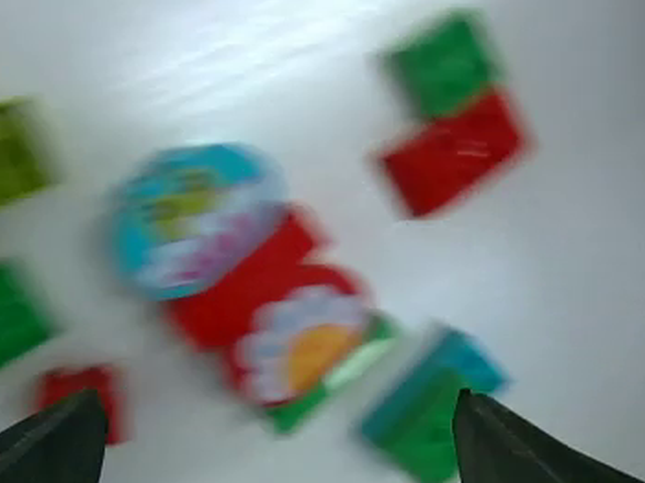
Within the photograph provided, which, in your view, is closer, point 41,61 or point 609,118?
point 41,61

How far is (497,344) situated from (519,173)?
0.255 ft

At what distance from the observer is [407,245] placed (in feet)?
1.020

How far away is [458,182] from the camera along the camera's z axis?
0.962ft

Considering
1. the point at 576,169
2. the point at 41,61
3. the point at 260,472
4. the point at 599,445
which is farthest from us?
the point at 599,445

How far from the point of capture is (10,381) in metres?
0.271

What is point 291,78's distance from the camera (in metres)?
0.287

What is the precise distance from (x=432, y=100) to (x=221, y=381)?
0.141 meters

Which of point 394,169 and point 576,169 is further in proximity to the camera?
point 576,169

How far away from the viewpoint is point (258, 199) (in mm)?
258

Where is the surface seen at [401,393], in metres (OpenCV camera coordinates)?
(0.034, 0.066, 0.309)

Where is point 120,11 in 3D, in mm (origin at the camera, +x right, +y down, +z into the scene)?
(-73, -82, 265)

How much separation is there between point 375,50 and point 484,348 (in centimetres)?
13.9

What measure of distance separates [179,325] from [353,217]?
3.47 inches

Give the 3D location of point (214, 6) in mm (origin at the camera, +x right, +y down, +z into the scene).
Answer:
(-40, -86, 275)

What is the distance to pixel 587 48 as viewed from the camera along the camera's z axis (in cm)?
32.2

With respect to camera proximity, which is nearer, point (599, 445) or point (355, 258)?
point (355, 258)

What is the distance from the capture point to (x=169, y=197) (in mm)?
249

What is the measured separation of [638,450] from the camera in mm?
364

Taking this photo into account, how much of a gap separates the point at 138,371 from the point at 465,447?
178 mm

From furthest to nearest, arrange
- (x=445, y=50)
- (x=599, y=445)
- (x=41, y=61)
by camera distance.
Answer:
(x=599, y=445) > (x=445, y=50) > (x=41, y=61)

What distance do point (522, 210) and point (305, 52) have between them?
4.66 inches

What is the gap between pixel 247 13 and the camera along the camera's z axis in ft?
0.913
